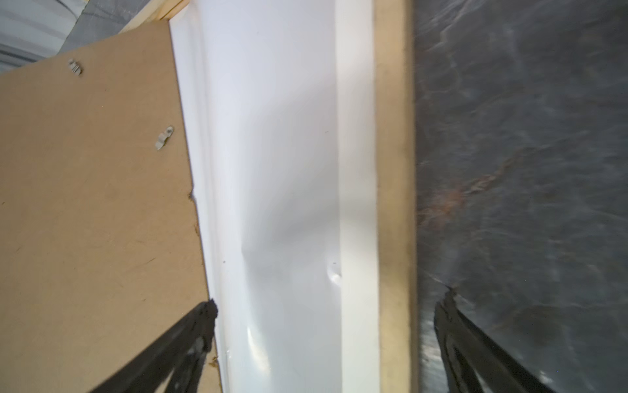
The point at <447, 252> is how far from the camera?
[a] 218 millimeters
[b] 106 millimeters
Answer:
b
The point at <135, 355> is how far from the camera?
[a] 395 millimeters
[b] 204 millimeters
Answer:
b
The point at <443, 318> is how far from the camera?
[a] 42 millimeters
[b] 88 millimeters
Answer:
b
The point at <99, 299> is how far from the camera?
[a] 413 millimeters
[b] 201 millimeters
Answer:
b
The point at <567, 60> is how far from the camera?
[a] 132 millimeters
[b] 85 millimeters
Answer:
b
